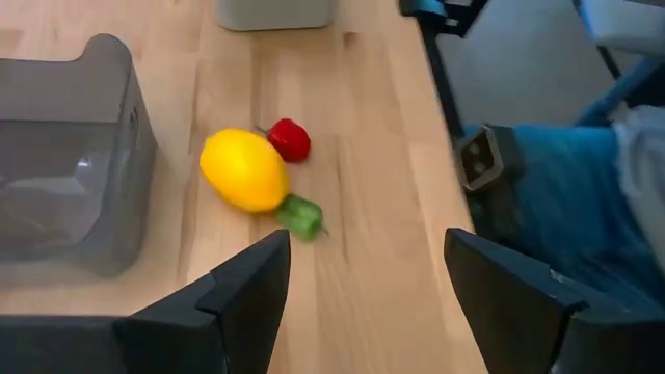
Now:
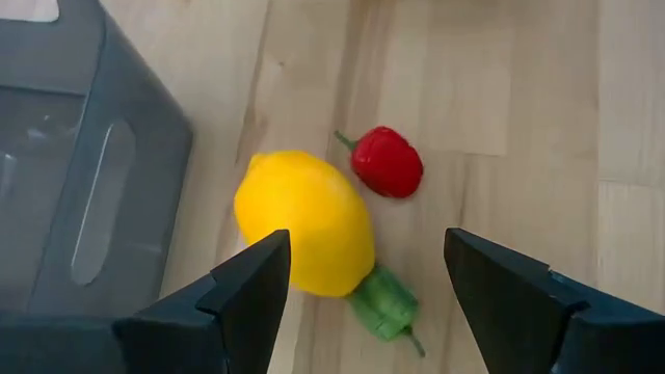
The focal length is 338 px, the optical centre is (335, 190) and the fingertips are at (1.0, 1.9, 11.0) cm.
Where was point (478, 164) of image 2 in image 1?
[342, 142]
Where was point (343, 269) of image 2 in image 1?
[272, 196]
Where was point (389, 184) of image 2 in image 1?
[293, 152]
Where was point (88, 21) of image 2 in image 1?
[111, 58]
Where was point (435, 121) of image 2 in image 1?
[313, 119]
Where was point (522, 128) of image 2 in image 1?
[362, 120]
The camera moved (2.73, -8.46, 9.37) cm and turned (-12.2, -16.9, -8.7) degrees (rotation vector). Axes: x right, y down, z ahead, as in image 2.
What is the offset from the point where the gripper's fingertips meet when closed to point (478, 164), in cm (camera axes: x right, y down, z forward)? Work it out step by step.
Same point in image 1: (342, 142)
Lens distortion: small
Corrected for the turn = (342, 142) rotated by (12.2, 16.9, 8.7) degrees = (463, 70)
Parallax in y = 70 − 164 = -94 px
Pixels from centre = 70 − 190 = -120 px
Depth = (focal length × move down − pixels from centre × move ahead) ÷ parallax = (338 × (-8.46) − (-120) × 9.37) ÷ (-94) = (-2859.48 − (-1124.4)) ÷ (-94) = -1735.08 ÷ (-94) = 18.5 cm
Right of the camera = (x − centre x) × depth ÷ focal length = (478 − 335) × 18.5 ÷ 338 = 7.8 cm
Down from the camera = (y − centre y) × depth ÷ focal length = (164 − 190) × 18.5 ÷ 338 = -1.4 cm
From the fingertips = (right, down, depth) − fingertips = (7.8, -1.4, 18.5) − (1.0, 1.9, 11.0) = (6.8, -3.3, 7.5) cm
If I closed now, would that point be between the fingertips? no
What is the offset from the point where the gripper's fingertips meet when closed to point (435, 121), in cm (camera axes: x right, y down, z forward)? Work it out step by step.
Same point in image 1: (313, 119)
Lens distortion: small
Corrected for the turn = (313, 119) rotated by (12.2, 16.9, 8.7) degrees = (435, 40)
Parallax in y = 40 − 121 = -81 px
Pixels from centre = 40 − 190 = -150 px
Depth = (focal length × move down − pixels from centre × move ahead) ÷ parallax = (338 × (-8.46) − (-150) × 9.37) ÷ (-81) = (-2859.48 − (-1405.5)) ÷ (-81) = -1453.98 ÷ (-81) = 18.0 cm
Right of the camera = (x − centre x) × depth ÷ focal length = (435 − 335) × 18.0 ÷ 338 = 5.3 cm
Down from the camera = (y − centre y) × depth ÷ focal length = (121 − 190) × 18.0 ÷ 338 = -3.7 cm
From the fingertips = (right, down, depth) − fingertips = (5.3, -3.7, 18.0) − (1.0, 1.9, 11.0) = (4.3, -5.6, 7.0) cm
If I closed now, would that point be between the fingertips? no
